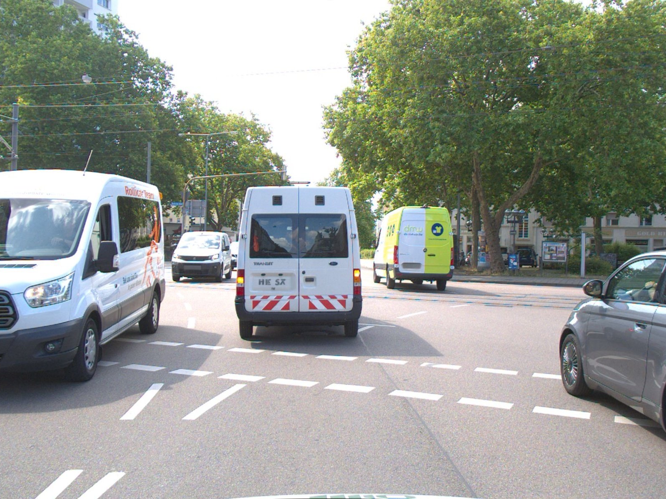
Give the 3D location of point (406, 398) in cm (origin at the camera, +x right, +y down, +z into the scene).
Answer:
(71, 138, 654)

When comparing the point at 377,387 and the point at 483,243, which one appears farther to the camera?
the point at 483,243

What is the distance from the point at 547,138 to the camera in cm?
3664

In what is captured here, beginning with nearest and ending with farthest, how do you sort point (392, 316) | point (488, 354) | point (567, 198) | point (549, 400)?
point (549, 400)
point (488, 354)
point (392, 316)
point (567, 198)

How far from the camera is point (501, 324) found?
42.3ft

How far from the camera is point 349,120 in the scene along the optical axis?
41.3 metres

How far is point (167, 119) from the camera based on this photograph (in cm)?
6012

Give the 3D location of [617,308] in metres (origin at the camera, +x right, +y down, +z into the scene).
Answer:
(2.57, 0.51, 6.10)

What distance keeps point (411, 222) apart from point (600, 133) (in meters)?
20.0

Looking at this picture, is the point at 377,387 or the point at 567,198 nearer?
the point at 377,387

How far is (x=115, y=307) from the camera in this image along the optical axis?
28.0 ft

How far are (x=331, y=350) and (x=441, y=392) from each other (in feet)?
9.47

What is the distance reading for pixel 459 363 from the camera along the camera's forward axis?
8569 mm

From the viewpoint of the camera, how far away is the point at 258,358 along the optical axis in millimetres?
8919

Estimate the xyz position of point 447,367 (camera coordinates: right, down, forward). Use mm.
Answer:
(1410, 1396, 8324)

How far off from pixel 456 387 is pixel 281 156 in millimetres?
73219

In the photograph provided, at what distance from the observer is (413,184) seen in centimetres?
5793

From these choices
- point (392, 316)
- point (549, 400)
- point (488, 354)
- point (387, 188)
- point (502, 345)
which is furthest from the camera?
point (387, 188)

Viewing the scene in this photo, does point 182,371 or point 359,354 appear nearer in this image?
point 182,371

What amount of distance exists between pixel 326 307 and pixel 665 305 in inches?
213

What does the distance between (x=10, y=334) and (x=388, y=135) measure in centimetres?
3278

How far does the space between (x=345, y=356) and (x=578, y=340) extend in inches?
129

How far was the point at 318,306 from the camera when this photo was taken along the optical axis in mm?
10039
